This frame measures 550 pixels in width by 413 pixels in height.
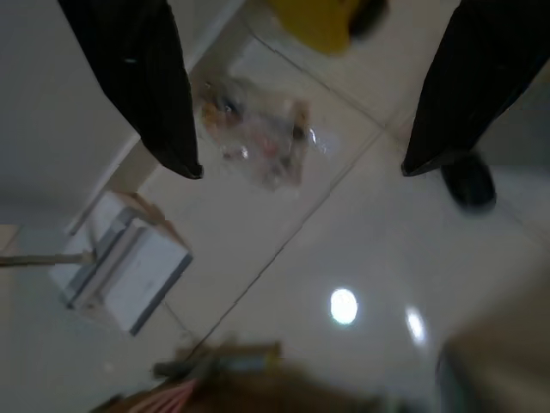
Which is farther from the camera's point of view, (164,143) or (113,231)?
(113,231)

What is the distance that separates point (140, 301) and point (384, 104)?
68.1 cm

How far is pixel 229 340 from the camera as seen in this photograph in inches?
29.43

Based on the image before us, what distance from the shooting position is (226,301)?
754mm

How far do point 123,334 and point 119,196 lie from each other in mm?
312

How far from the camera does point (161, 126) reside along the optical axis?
0.265ft

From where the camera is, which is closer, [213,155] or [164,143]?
[164,143]

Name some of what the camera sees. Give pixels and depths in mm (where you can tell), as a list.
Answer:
- crumpled clear plastic wrapper (257, 138)
- white box (129, 268): 795 mm

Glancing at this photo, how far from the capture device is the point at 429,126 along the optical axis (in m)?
0.096

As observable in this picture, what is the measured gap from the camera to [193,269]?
0.776m

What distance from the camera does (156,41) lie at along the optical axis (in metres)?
0.072

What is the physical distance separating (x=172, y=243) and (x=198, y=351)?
0.800 feet

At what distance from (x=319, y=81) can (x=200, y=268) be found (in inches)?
18.77

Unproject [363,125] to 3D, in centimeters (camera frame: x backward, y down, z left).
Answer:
(-69.2, -15.3, -17.6)

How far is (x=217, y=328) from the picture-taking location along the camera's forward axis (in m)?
0.753

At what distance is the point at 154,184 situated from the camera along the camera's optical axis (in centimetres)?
81.7

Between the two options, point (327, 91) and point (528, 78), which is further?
point (327, 91)

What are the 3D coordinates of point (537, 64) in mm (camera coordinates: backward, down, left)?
(-66, -26, -50)
